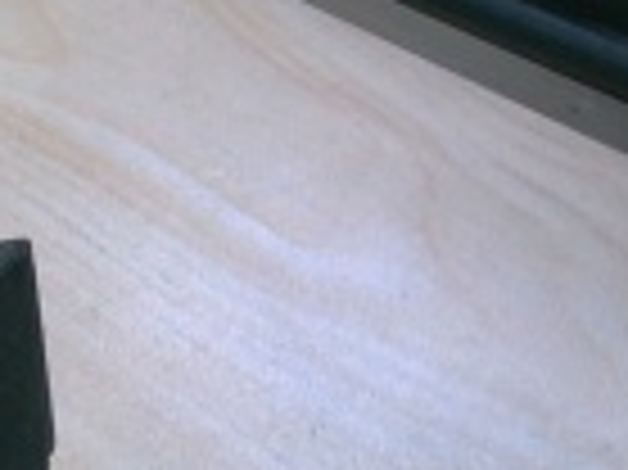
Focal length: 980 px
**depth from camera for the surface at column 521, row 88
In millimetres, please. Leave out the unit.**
170

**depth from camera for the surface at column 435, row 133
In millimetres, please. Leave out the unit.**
168

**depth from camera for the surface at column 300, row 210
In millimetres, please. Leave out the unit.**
164

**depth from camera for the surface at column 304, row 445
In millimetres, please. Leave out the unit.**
140

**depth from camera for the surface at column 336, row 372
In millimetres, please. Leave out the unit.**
146

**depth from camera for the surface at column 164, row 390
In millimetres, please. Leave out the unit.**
150

